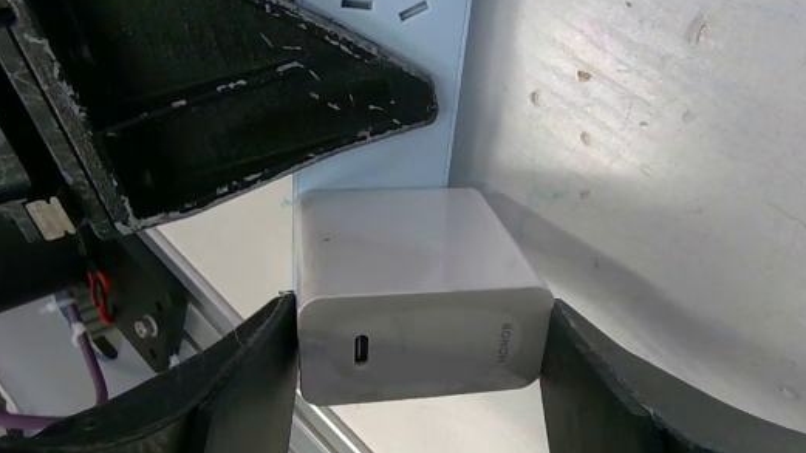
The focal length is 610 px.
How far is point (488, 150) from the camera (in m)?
0.18
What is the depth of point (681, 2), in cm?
13.8
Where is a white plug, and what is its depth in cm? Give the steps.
Position in the image: (423, 303)
Endpoints: (299, 299), (548, 290)
Apparent size = sqrt((548 - 299)^2 + (299 - 290)^2) = 249 px
Actual size ≈ 5.3 cm
Depth = focal length * actual size / apparent size = 610 * 5.3 / 249 = 13.0 cm
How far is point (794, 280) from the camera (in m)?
0.14
